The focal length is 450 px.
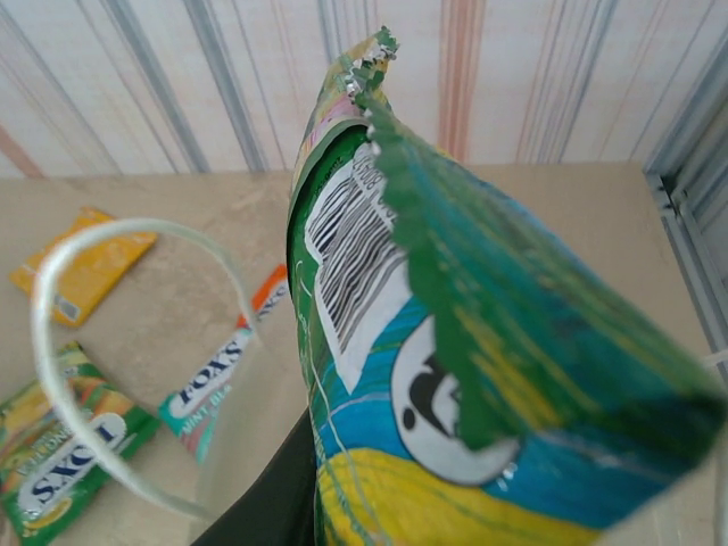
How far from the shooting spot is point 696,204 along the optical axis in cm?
54.4

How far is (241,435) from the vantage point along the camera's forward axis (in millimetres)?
402

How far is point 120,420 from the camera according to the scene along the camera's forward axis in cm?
43.3

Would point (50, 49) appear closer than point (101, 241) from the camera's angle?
Yes

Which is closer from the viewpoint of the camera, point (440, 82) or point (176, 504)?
point (176, 504)

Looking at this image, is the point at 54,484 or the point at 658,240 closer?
the point at 54,484

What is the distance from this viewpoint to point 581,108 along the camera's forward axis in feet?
1.698

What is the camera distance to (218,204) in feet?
1.996

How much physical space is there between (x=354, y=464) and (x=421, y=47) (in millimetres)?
489

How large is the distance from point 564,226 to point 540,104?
0.146 metres

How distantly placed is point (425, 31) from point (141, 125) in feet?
1.249

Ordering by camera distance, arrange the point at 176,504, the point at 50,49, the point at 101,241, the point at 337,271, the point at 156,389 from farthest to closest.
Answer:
1. the point at 101,241
2. the point at 50,49
3. the point at 156,389
4. the point at 176,504
5. the point at 337,271

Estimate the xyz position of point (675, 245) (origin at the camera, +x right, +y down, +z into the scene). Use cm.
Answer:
(36.7, -2.9, 51.9)

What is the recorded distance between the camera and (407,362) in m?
0.066

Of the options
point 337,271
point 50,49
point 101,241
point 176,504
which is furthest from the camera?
point 101,241

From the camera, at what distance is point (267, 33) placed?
0.471m

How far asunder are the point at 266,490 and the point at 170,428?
41.2 centimetres

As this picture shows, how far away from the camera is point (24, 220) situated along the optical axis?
62.9 centimetres

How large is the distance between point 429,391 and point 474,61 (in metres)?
0.496

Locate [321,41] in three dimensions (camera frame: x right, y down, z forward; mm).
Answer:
(-42, -243, 474)

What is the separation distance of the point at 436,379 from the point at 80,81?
0.635 m

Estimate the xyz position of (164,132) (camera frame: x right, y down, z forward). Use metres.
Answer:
(-0.262, -0.183, 0.592)

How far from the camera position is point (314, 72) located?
1.655 feet
